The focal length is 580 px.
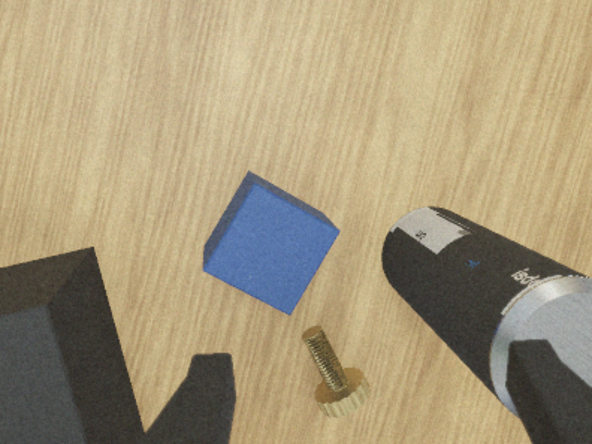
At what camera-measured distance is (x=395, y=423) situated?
339 millimetres

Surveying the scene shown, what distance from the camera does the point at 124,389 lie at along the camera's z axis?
296mm

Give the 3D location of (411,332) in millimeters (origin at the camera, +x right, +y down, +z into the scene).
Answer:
(65, 62, 329)

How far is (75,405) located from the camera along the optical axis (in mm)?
222

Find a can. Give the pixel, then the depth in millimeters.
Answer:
(506, 301), 192 millimeters

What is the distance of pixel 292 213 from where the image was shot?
0.258 m

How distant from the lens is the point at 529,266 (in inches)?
7.94

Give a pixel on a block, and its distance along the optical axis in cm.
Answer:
(268, 244), 25.9 cm

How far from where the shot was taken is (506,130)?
0.312m

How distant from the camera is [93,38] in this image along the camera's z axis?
27.3cm

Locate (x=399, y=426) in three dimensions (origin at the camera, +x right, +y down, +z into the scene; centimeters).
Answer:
(6.0, 11.7, 34.0)

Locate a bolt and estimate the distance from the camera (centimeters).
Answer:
(338,381), 30.7 centimeters

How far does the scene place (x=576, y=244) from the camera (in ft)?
1.089
